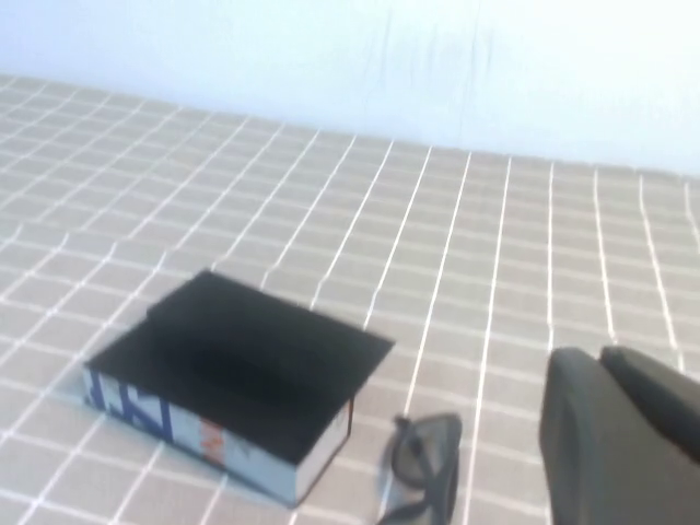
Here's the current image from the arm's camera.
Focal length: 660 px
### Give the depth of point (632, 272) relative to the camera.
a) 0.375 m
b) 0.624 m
b

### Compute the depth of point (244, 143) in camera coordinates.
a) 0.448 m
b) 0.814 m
b

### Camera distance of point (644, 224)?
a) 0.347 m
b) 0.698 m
b

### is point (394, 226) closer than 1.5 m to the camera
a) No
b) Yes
b

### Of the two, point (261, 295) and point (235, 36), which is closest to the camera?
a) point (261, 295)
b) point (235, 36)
a

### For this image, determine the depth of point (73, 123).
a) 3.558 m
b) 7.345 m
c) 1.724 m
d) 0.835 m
d

